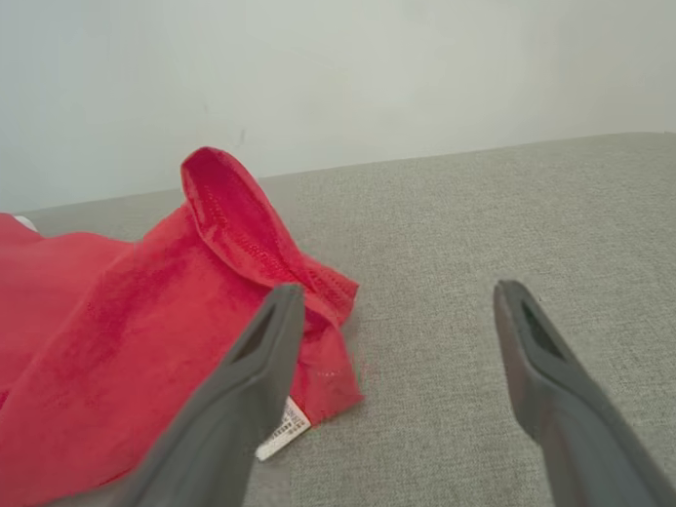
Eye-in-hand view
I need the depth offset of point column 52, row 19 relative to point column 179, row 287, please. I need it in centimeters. 34.9 centimeters
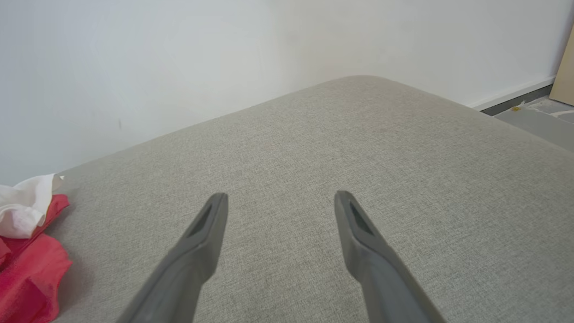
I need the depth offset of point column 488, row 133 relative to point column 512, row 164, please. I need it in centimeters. 4.4 centimeters
